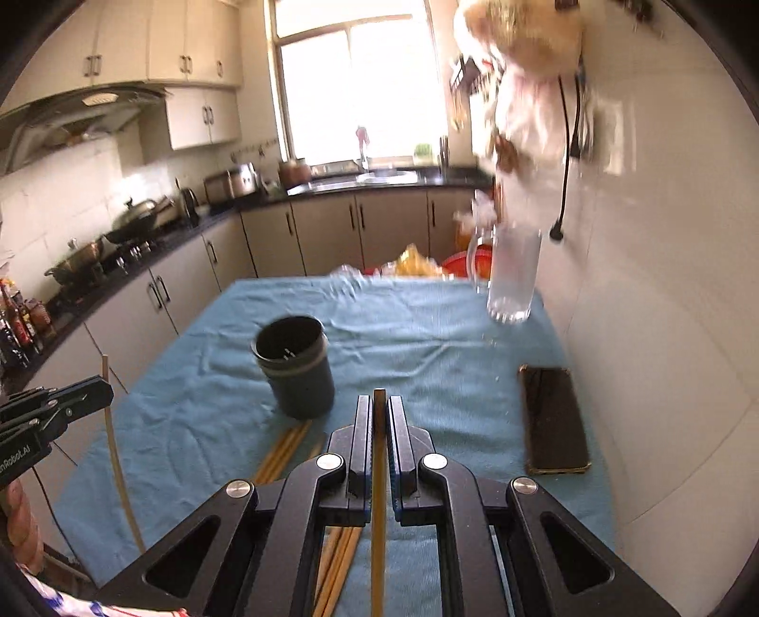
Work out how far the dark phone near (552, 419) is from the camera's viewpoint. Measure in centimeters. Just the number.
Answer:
28.3
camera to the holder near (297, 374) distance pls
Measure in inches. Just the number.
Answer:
11.5
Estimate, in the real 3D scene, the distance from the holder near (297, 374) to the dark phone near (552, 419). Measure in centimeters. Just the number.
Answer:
29.5
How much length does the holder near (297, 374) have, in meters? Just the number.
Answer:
0.127
